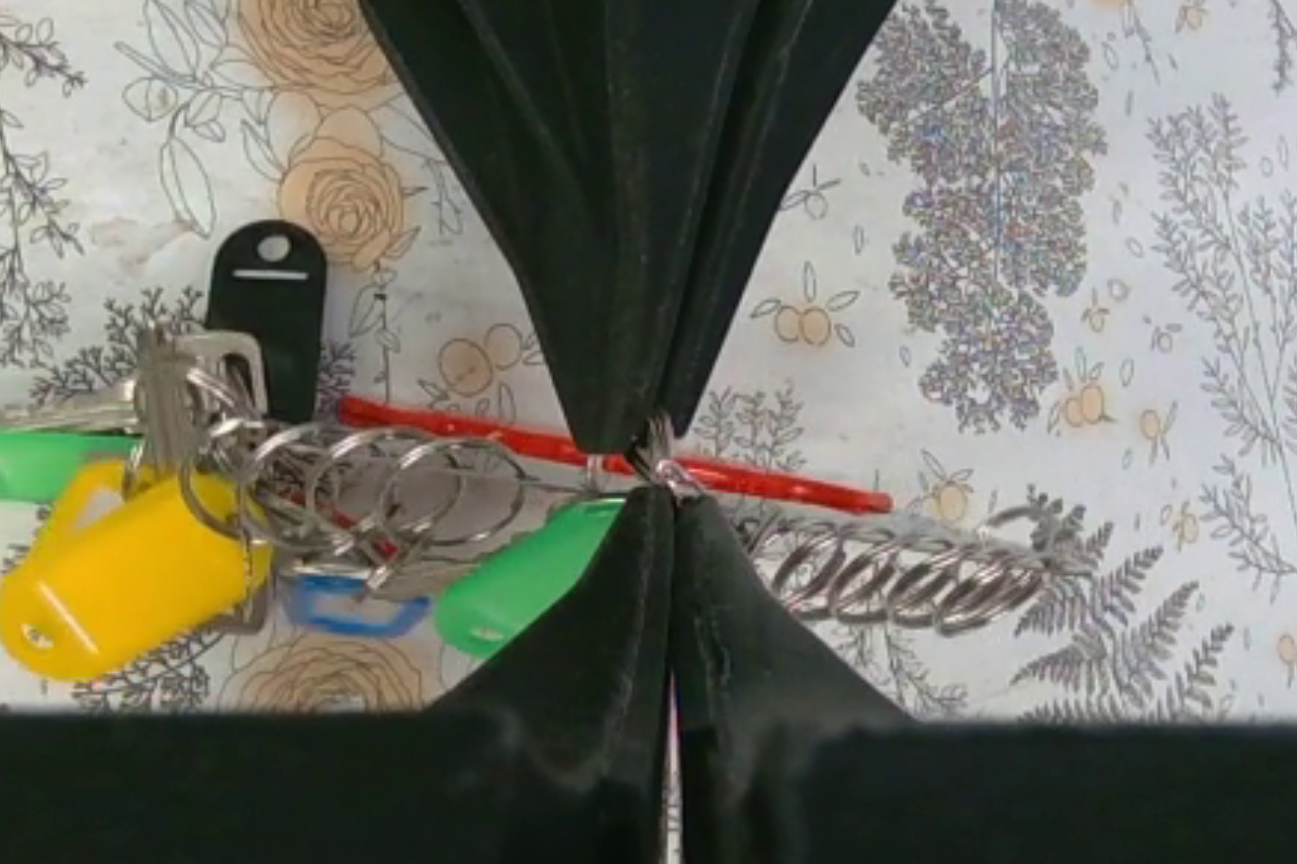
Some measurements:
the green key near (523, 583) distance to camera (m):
0.167
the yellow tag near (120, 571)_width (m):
0.027
